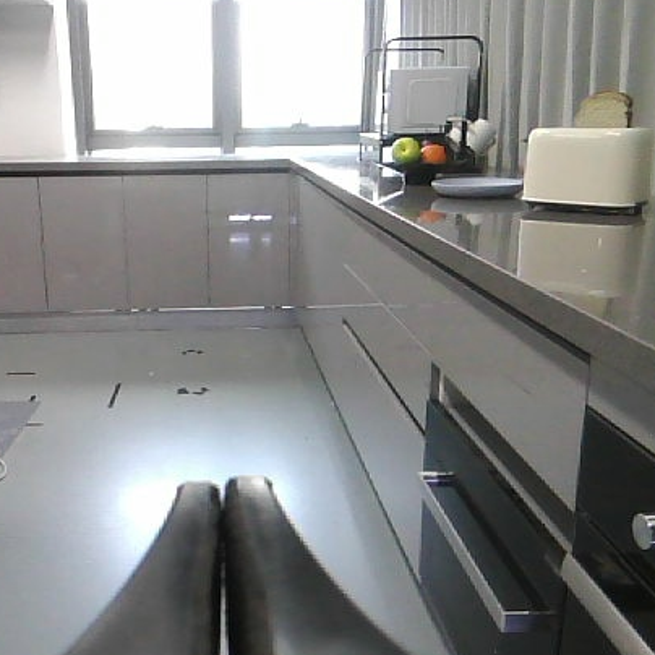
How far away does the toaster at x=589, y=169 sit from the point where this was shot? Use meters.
1.515 m from the camera.
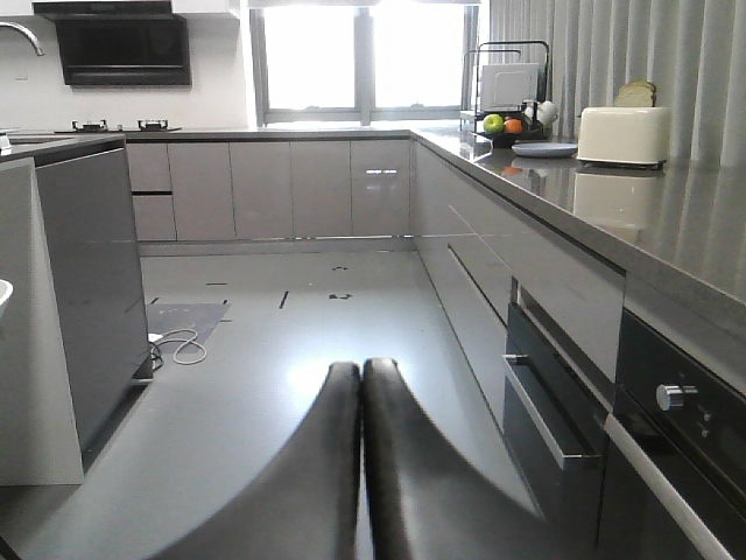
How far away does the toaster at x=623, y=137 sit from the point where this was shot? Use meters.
1.519 m from the camera.
